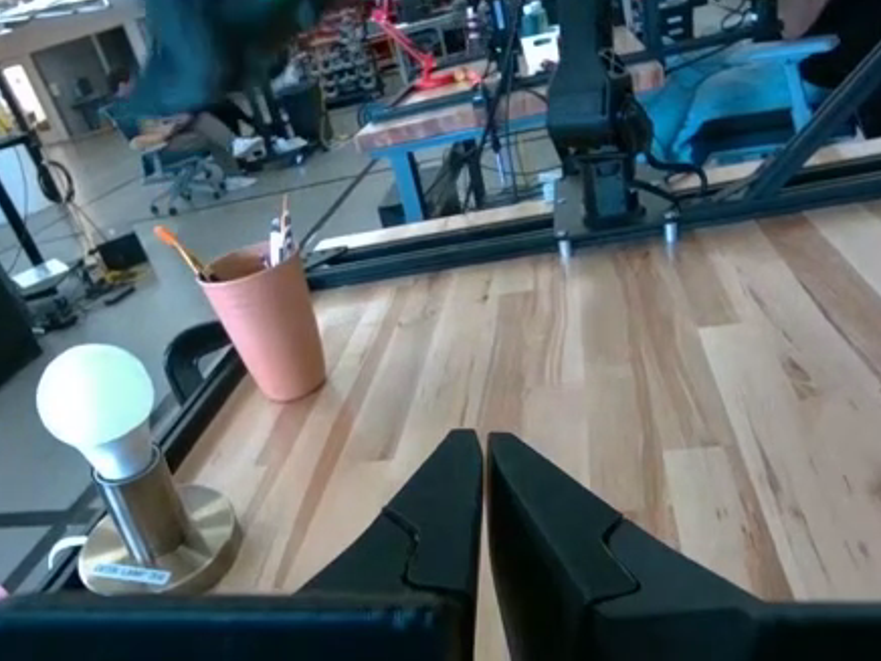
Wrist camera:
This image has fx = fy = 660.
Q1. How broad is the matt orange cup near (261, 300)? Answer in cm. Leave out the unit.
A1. 7.1

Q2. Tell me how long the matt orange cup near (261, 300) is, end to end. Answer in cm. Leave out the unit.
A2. 13.5

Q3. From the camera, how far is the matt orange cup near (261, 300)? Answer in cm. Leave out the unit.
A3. 51.3

